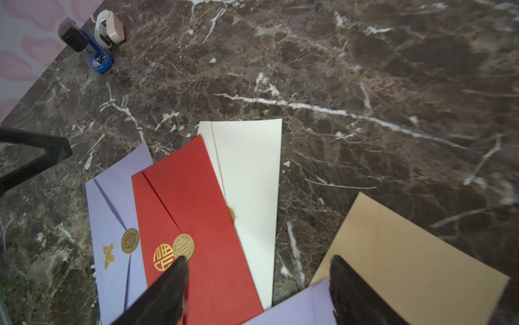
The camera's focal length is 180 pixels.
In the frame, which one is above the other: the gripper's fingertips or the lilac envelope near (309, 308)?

the gripper's fingertips

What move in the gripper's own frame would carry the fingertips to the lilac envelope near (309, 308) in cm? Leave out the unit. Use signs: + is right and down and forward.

[4.4, 8.7, 2.6]

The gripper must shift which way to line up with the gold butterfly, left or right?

left

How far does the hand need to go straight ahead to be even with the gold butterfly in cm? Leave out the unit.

8.4

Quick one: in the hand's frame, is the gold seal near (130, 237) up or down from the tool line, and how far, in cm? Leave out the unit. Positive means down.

8.7

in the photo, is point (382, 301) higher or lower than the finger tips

lower

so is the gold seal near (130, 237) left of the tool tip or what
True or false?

true

